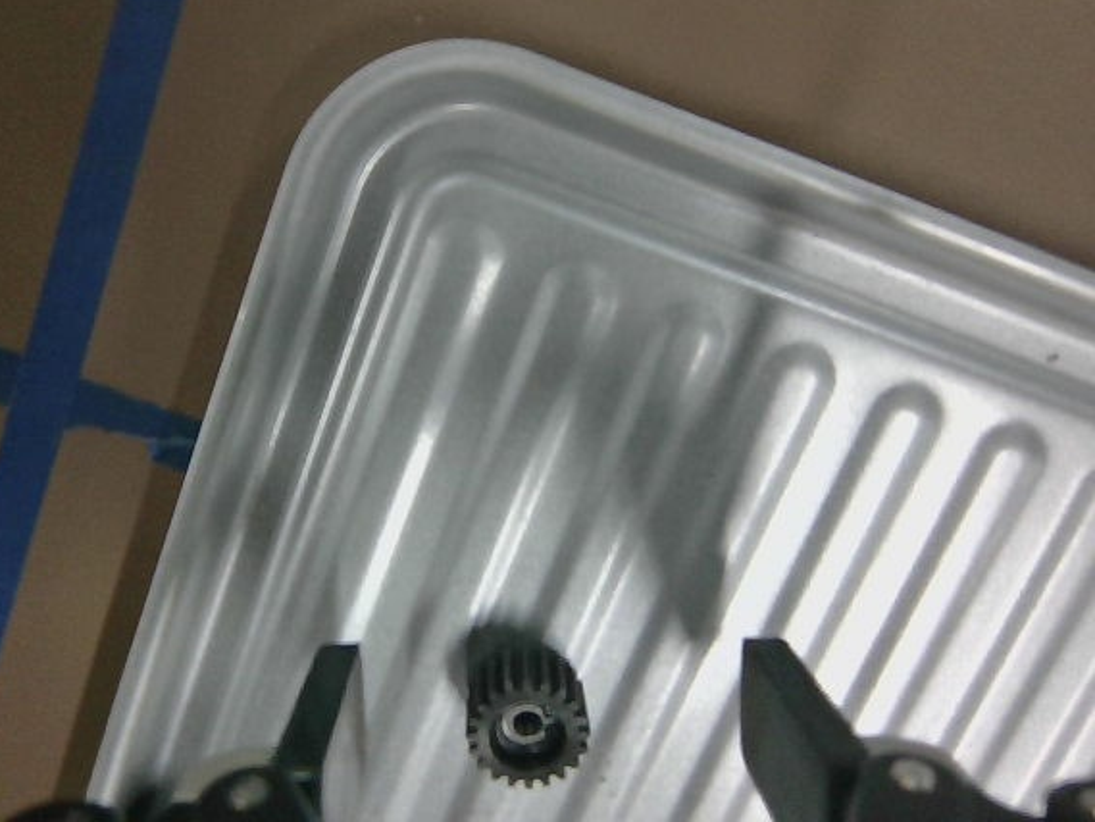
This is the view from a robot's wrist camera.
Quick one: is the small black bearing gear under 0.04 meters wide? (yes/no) yes
